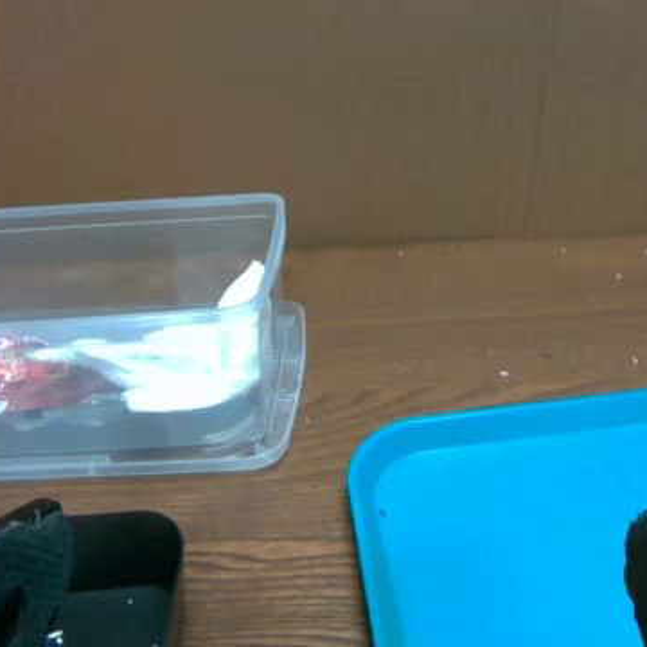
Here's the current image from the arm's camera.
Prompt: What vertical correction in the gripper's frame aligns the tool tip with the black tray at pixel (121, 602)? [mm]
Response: 159 millimetres down.

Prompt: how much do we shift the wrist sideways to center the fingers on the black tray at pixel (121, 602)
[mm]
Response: 106 millimetres left.

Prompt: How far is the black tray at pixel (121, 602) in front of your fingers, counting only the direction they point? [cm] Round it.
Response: 11 centimetres.

